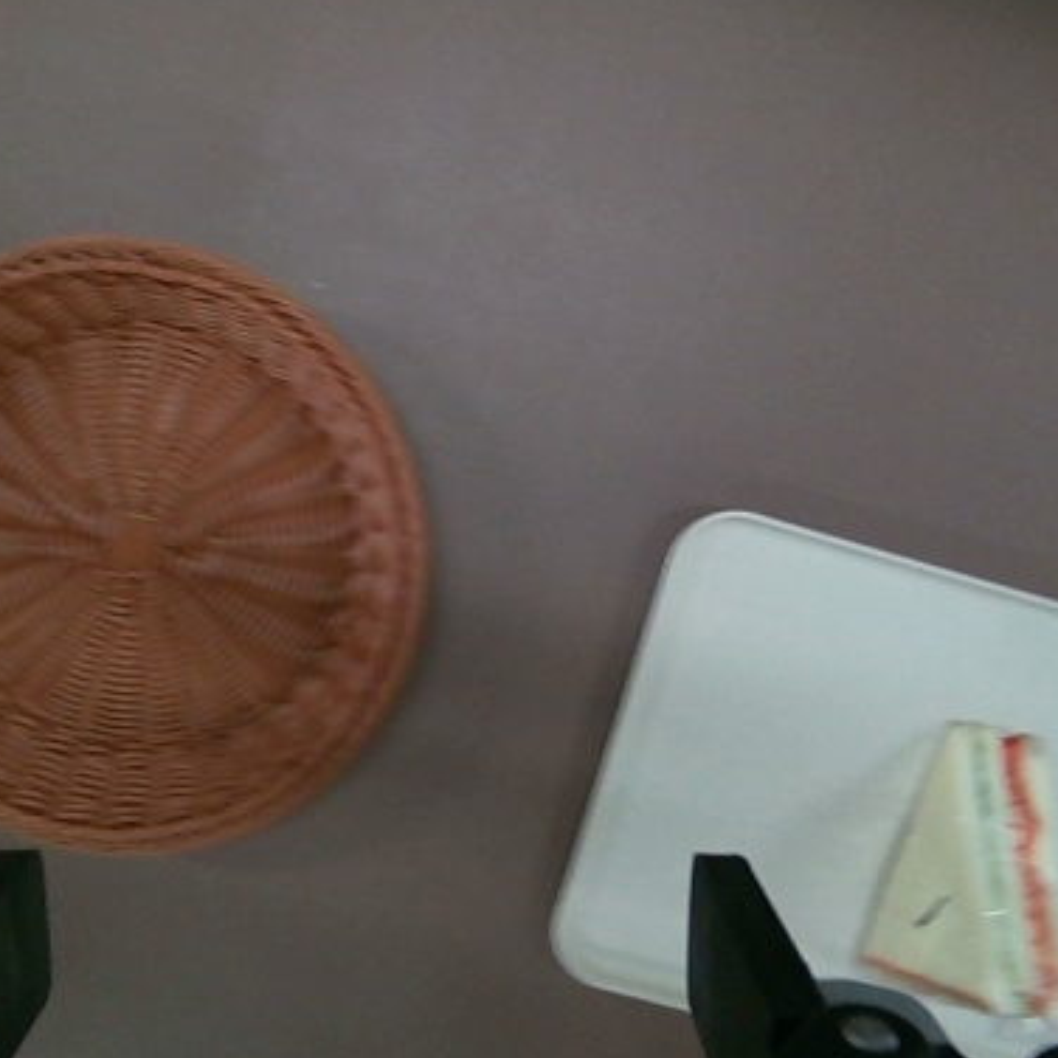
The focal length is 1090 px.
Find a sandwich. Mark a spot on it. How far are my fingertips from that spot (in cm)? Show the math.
Where the fingertips would meet: at (377, 865), depth ~ 16.3 cm
Sandwich: at (983, 870), depth ~ 51.4 cm
Ahead = object depth - fingertip depth = 51.4 - 16.3 = 35.1 cm
Right of the fingertips ~ 26.1 cm
Down from the fingertips ~ 11.6 cm
Straight-line distance = sqrt(ahead**2 + right**2 + down**2) = sqrt(35.1**2 + 26.1**2 + 11.6**2) = 45.3 cm
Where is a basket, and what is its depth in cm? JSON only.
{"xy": [113, 547], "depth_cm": 55.1}
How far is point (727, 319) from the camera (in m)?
0.548
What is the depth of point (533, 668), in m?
0.569
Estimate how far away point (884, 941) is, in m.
0.565
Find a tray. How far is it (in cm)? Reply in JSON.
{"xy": [792, 727], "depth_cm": 56.9}
